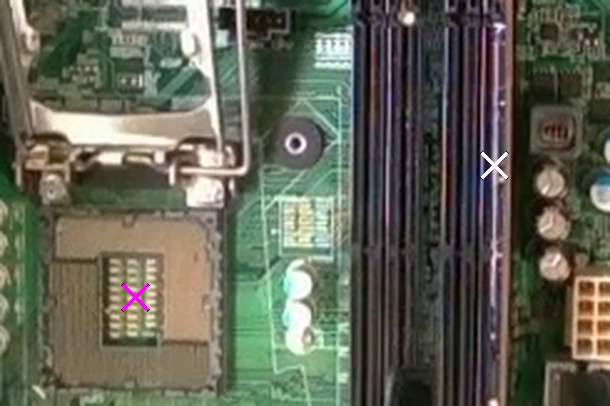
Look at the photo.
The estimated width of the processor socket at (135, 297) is 40 millimeters.
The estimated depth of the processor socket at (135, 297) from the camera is 226 millimeters.
